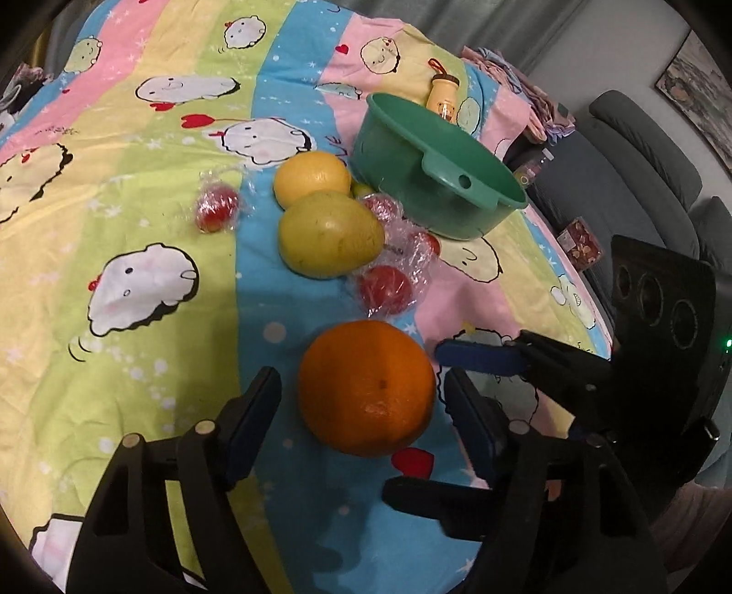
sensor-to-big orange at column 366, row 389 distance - 4.1 in
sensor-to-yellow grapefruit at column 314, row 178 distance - 7.1 in
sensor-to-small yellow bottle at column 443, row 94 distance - 18.4 in
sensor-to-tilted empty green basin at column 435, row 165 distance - 7.3 in
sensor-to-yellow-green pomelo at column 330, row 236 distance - 5.9 in
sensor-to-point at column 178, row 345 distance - 4.5 in
